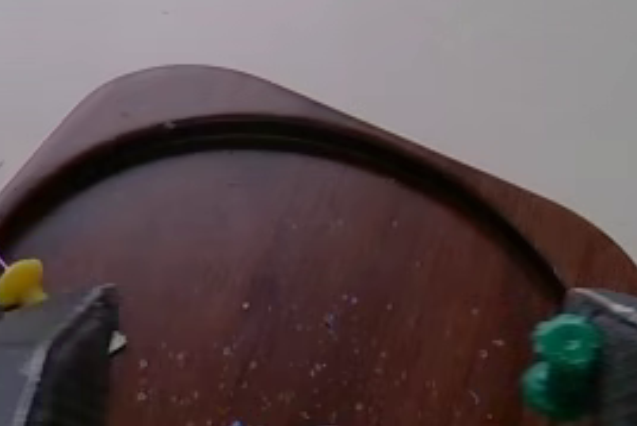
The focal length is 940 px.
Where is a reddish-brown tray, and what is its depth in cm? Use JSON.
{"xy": [319, 272], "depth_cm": 14.3}
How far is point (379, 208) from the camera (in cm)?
15.0
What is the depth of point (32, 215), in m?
0.142
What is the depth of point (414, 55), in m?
0.183
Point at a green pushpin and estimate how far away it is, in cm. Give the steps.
Location: (566, 343)
Edge pixels: (553, 419), (567, 316)
Size in pixels = sqrt((567 - 553)**2 + (419 - 316)**2) = 104 px
Actual size ~ 1.1 cm
Depth = focal length * actual size / size in pixels = 940 * 1.1 / 104 = 9.9 cm
